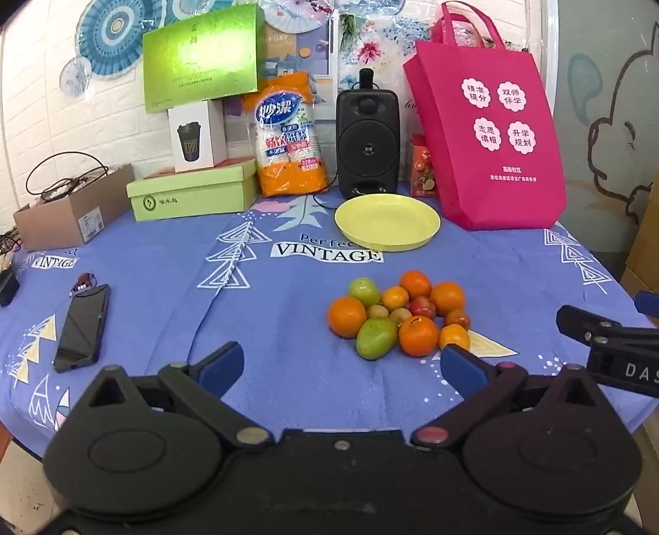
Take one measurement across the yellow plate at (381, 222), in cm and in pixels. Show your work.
True size ~ 18.0 cm
Edge pixels: (336, 222), (440, 222)
Size in the image = 440 - 336 = 104 px
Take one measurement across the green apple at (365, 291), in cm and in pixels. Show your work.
True size ~ 3.8 cm
Edge pixels: (352, 282), (379, 301)
Size in the image = sqrt((379 - 352)**2 + (301 - 282)**2) = 33 px
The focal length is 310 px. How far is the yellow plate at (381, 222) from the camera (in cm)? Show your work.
Depth = focal length * true size / size in the image = 310 * 18.0 / 104 = 53.7 cm
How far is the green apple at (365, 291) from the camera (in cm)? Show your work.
Depth = focal length * true size / size in the image = 310 * 3.8 / 33 = 35.7 cm
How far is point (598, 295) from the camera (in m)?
0.355
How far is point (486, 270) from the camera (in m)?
0.424
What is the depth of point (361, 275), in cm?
42.2
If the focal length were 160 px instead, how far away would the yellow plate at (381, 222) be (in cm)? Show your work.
Depth = focal length * true size / size in the image = 160 * 18.0 / 104 = 27.7 cm
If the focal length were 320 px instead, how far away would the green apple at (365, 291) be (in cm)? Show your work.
Depth = focal length * true size / size in the image = 320 * 3.8 / 33 = 36.8 cm
